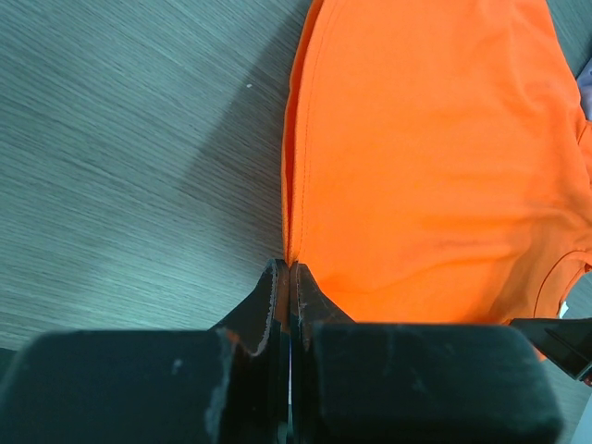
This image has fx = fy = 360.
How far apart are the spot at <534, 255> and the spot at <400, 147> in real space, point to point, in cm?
Somewhere around 26.4 cm.
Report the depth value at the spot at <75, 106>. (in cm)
Estimated at 20.6 cm.
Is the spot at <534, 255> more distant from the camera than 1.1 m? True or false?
false
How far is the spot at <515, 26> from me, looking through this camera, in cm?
About 35.6 cm.
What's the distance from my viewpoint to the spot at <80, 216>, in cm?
Maybe 21.7 cm.
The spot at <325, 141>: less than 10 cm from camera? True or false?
false
